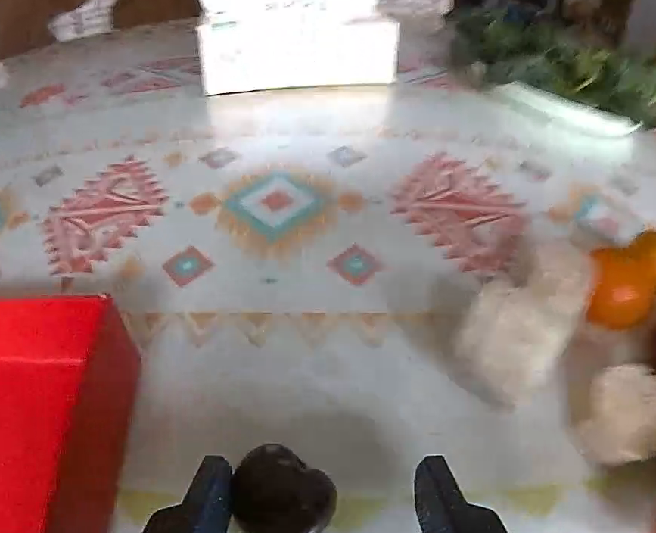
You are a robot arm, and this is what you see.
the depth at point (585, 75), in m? 0.302
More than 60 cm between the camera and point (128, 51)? No
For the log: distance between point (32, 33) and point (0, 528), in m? 0.860
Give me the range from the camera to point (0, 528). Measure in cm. 10.2
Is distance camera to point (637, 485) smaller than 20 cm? Yes
